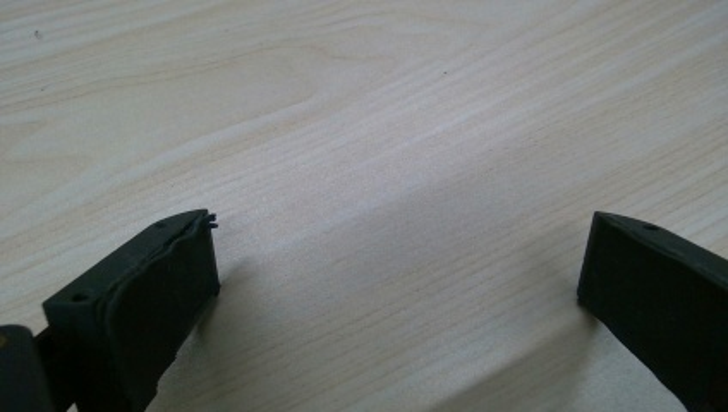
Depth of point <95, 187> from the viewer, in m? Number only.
0.113
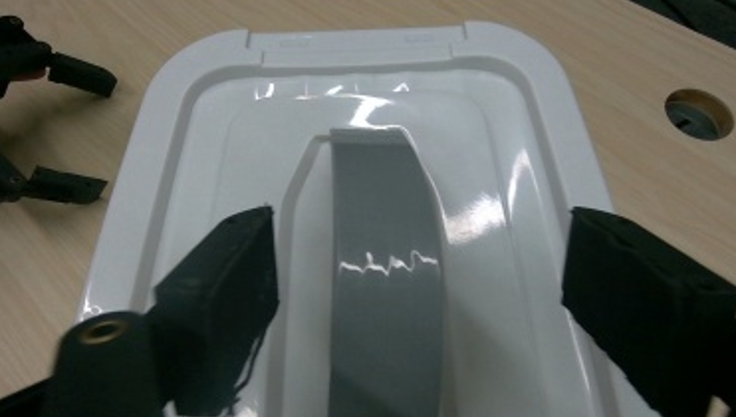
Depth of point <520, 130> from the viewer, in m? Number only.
0.260
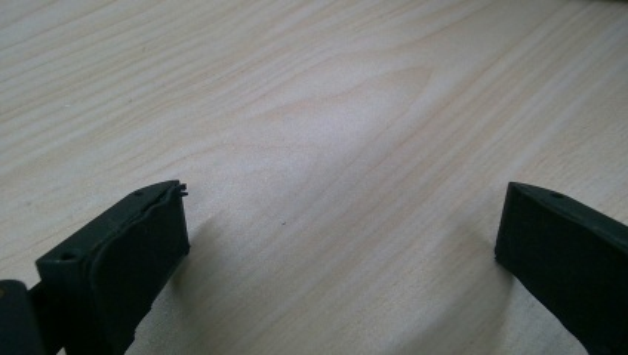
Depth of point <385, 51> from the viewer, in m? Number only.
0.133
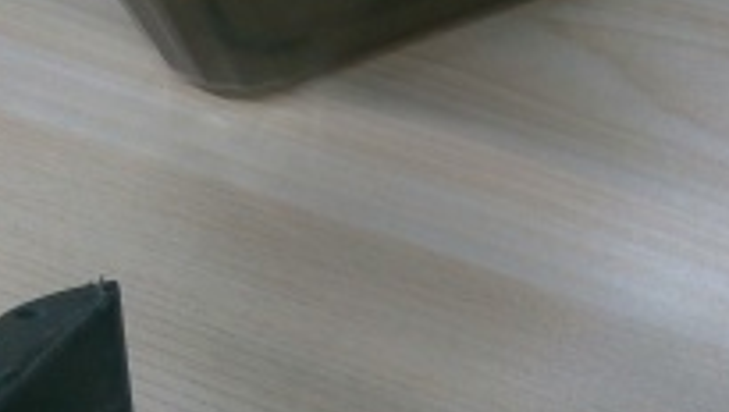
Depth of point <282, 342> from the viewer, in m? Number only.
0.159
